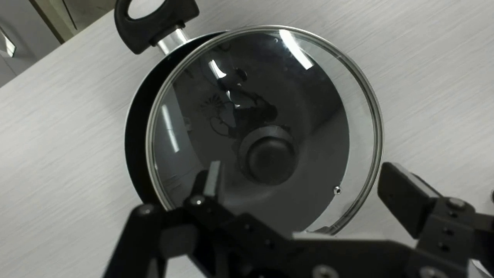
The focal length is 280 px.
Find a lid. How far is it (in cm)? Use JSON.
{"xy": [264, 107], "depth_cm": 29.7}
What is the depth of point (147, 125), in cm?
29.5
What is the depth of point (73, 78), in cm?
39.0
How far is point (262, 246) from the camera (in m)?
0.09
